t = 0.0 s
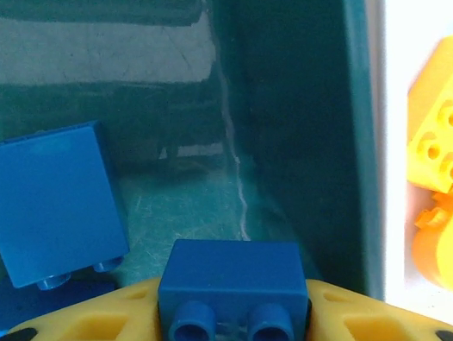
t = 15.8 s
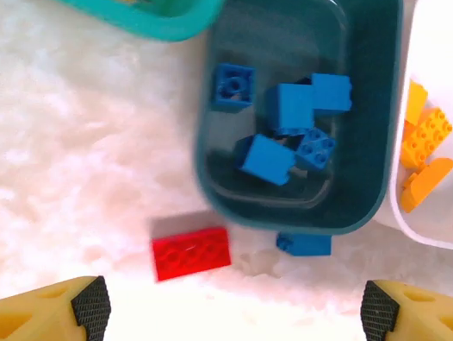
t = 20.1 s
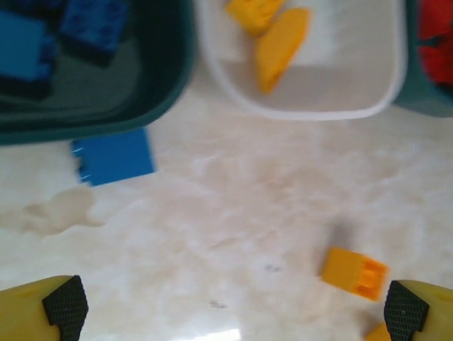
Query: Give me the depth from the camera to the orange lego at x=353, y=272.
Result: about 10.5in
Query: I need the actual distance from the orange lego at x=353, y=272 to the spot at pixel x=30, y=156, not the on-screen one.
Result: about 9.6in
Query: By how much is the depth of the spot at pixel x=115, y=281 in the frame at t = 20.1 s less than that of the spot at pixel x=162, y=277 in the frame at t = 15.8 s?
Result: 1.8in
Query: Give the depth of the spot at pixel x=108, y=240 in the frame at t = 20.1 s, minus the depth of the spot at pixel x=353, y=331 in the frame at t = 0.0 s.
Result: 6.1in
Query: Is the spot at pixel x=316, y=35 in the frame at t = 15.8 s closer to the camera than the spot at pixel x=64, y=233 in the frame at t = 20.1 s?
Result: nope
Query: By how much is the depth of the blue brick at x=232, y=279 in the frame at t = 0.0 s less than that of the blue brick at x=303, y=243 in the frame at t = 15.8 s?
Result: 8.8in
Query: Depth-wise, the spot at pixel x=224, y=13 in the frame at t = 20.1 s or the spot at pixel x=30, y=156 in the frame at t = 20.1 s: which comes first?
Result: the spot at pixel x=30, y=156 in the frame at t = 20.1 s
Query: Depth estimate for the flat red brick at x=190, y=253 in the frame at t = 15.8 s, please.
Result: about 11.0in
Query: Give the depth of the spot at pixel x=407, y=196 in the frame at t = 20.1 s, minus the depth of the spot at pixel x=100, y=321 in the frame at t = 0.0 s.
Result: 10.9in
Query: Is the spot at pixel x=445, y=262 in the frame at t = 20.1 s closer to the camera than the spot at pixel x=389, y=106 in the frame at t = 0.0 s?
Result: nope
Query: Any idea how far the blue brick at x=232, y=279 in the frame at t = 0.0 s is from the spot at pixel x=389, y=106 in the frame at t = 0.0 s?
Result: about 2.1in
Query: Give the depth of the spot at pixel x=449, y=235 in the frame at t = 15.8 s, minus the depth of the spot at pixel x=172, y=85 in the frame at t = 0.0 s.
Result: 9.0in
